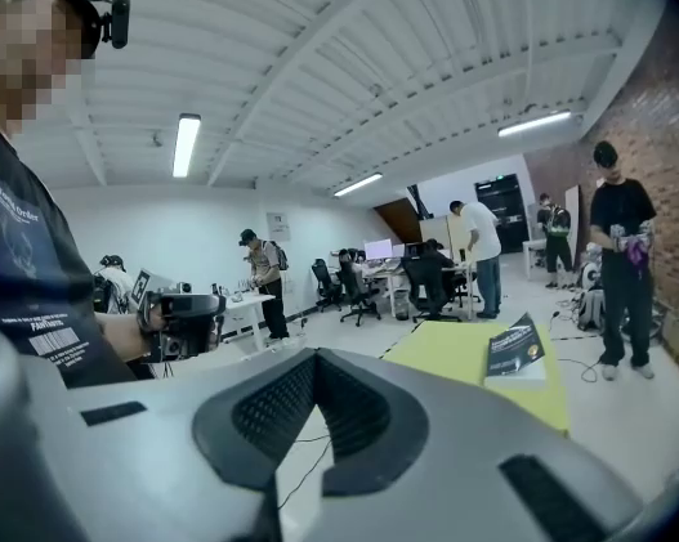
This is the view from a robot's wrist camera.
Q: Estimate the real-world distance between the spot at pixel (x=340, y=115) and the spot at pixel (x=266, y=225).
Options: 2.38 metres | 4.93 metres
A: 2.38 metres
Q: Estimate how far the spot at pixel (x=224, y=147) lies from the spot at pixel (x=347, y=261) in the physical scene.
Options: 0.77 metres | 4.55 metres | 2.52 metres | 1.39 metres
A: 2.52 metres
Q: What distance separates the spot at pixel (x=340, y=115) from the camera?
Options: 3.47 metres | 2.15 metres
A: 2.15 metres
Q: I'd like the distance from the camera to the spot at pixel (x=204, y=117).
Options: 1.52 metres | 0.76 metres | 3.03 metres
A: 1.52 metres
